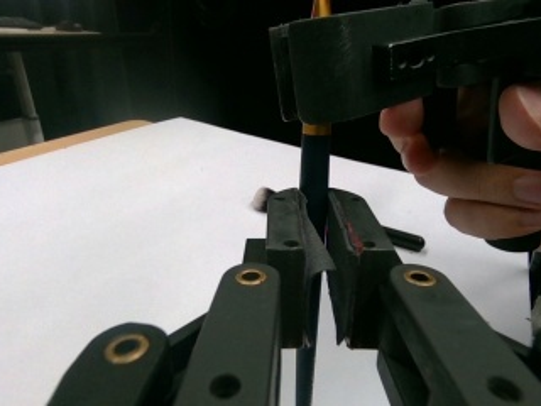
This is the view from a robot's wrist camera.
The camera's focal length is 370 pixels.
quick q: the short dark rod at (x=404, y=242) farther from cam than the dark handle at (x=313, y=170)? yep
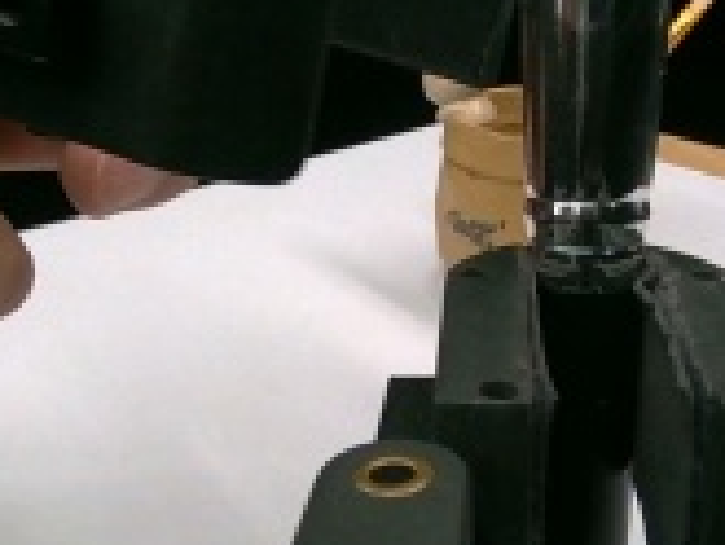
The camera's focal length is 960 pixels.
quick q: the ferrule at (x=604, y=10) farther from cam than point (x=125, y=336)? nope
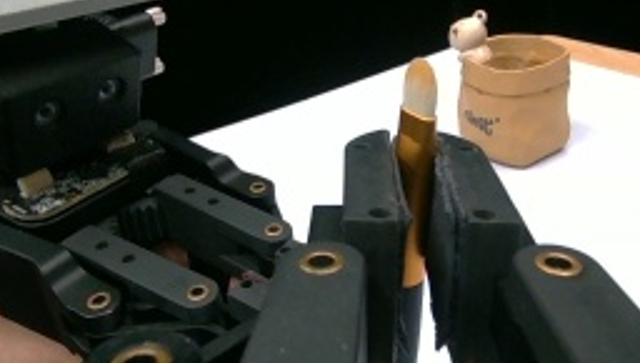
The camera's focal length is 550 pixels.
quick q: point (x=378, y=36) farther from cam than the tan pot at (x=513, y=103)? yep
